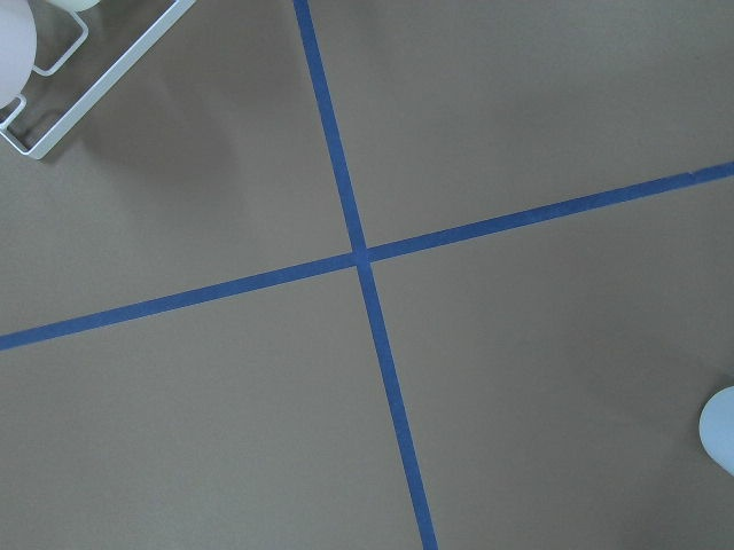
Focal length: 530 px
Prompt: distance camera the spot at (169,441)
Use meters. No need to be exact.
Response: Maybe 0.37m.

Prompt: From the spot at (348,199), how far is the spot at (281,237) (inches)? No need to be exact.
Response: Straight line: 2in.

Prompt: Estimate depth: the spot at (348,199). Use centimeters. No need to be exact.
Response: Somewhere near 37cm.

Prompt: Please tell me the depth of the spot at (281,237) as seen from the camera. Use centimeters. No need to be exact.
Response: Looks like 37cm.

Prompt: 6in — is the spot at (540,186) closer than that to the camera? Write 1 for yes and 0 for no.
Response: 0

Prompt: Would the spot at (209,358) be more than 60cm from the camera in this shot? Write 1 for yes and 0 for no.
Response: 0

